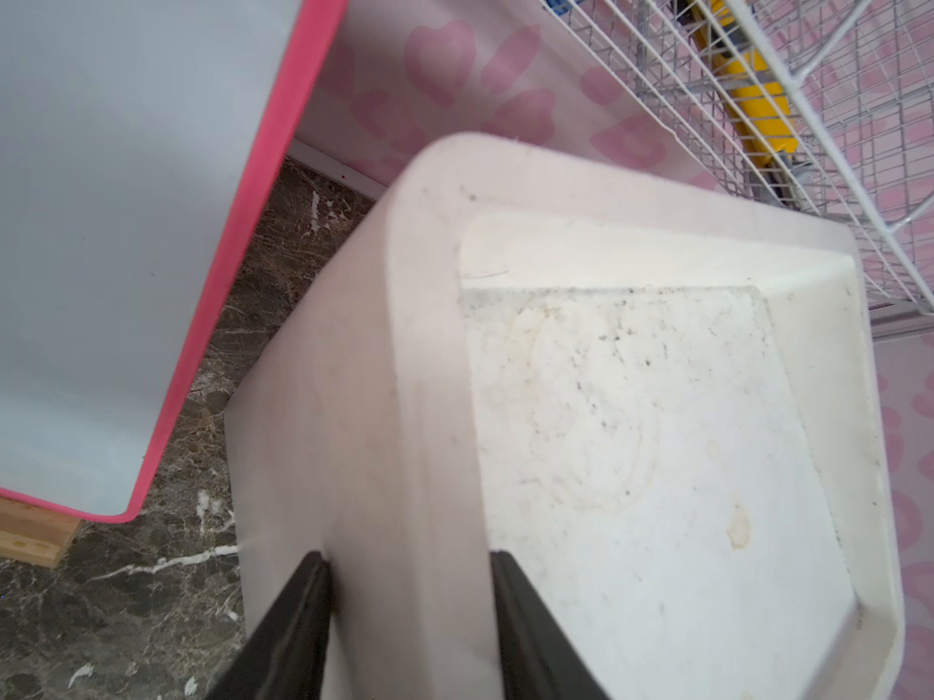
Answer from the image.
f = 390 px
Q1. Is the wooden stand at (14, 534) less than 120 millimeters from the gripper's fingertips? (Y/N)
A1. N

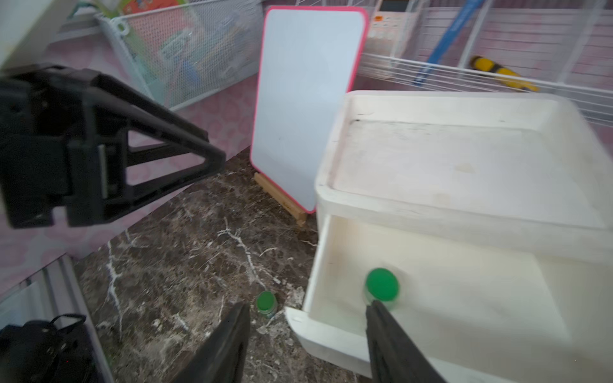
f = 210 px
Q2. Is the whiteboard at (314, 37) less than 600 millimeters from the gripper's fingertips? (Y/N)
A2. Y

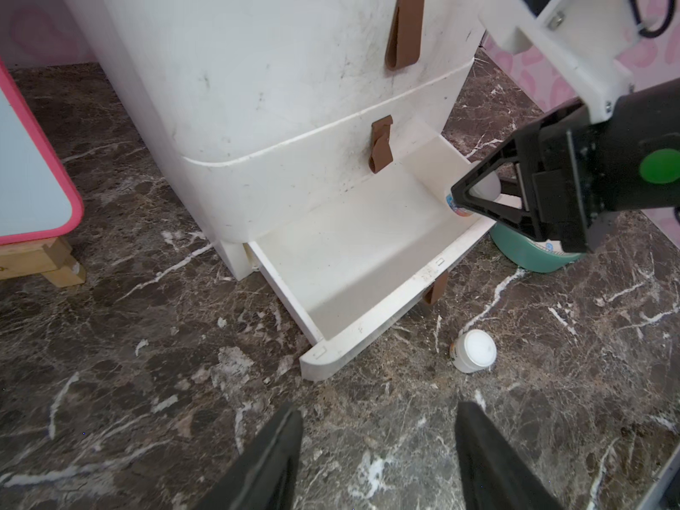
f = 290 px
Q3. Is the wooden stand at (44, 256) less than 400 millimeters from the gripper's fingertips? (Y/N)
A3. Y

